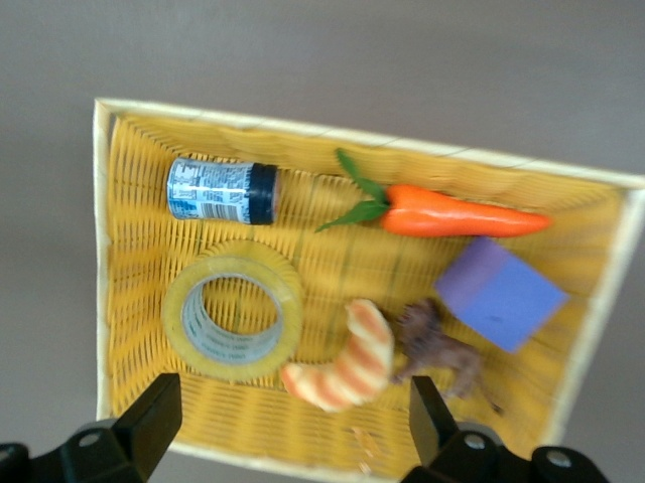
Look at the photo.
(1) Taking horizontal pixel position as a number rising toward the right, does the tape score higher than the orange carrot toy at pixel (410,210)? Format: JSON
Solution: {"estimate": "no"}
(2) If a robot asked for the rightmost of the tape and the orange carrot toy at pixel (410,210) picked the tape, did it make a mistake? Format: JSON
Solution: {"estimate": "yes"}
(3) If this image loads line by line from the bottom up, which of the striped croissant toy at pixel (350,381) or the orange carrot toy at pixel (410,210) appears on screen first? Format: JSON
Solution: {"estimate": "the striped croissant toy"}
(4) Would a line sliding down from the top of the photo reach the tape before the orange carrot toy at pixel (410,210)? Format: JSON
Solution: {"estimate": "no"}
